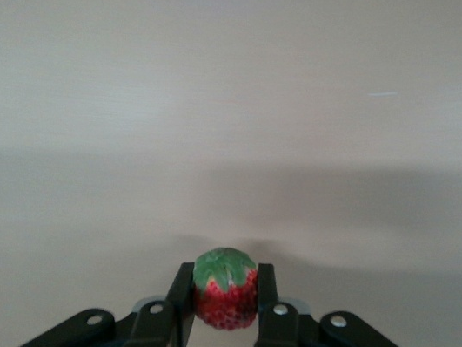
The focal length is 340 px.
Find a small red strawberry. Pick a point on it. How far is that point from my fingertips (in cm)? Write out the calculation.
Where the fingertips would meet: pixel (228, 283), depth ~ 16.4 cm
Small red strawberry: pixel (224, 273), depth ~ 13.7 cm
Ahead = object depth - fingertip depth = 13.7 - 16.4 = -2.7 cm
Right of the fingertips ~ 0.0 cm
Down from the fingertips ~ -1.4 cm
Total distance = sqrt(ahead**2 + right**2 + down**2) = sqrt((-2.7)**2 + 0.0**2 + (-1.4)**2) = 3.0 cm
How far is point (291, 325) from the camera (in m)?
0.109
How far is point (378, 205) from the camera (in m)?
0.176
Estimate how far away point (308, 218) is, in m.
0.179
